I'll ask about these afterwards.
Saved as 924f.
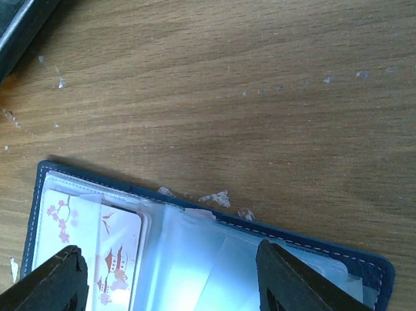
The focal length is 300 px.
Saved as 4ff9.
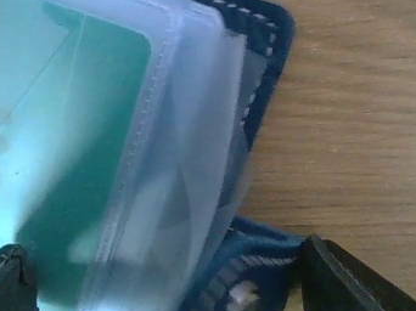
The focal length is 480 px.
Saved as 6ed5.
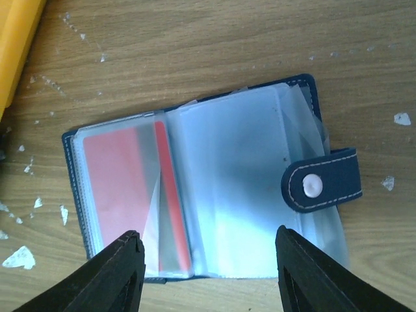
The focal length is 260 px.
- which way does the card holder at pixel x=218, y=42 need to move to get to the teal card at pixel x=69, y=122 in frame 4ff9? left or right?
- left
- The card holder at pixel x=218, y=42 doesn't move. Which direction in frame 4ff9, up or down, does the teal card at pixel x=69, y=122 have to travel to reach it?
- up
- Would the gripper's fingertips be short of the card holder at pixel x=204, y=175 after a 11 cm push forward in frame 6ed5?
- nope
